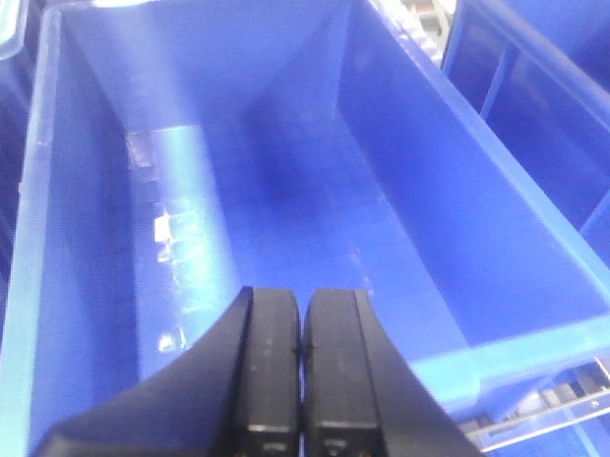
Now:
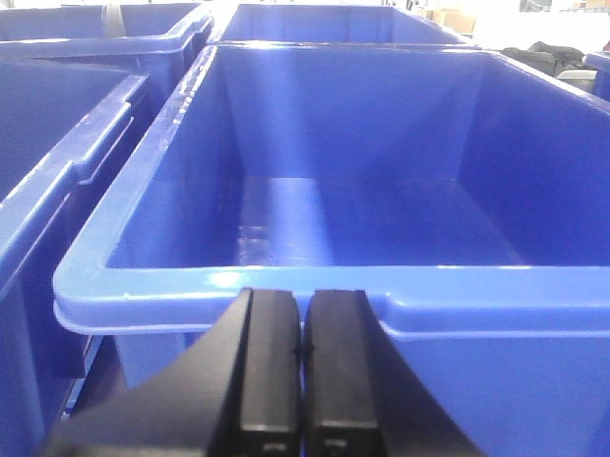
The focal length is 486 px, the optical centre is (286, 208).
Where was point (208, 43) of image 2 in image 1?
[48, 4]
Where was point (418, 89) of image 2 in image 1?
[289, 28]
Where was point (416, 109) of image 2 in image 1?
[290, 47]
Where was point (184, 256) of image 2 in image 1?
[82, 314]
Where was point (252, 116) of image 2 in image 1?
[119, 76]
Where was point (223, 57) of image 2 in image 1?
[71, 22]
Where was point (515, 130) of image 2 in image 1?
[379, 80]
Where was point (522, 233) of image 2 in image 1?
[388, 179]
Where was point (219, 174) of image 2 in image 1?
[98, 167]
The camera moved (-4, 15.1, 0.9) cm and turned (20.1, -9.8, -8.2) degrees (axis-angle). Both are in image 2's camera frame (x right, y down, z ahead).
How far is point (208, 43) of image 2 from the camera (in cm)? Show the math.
Match in image 1: (48, 4)
Lens distortion: small
Without the rotation = (48, 4) rotated by (-20.1, 9.8, 8.2) degrees = (174, 170)
Parallax in y = 170 - 43 = 127 px
Pixels from centre = 170 - 208 = -38 px
Depth = (focal length * move down - pixels from centre * move ahead) / parallax = (486 * 15.1 - (-38) * 0.9) / 127 = (7338.6 - (-34.2)) / 127 = 7372.8 / 127 = 58.1 cm
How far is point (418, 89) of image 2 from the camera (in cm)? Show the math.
Match in image 1: (289, 28)
Lens distortion: small
Without the rotation = (289, 28) rotated by (-20.1, 9.8, 8.2) degrees = (384, 212)
Parallax in y = 212 - 89 = 123 px
Pixels from centre = 212 - 208 = 4 px
Depth = (focal length * move down - pixels from centre * move ahead) / parallax = (486 * 15.1 - 4 * 0.9) / 123 = (7338.6 - 3.6) / 123 = 7335 / 123 = 59.6 cm
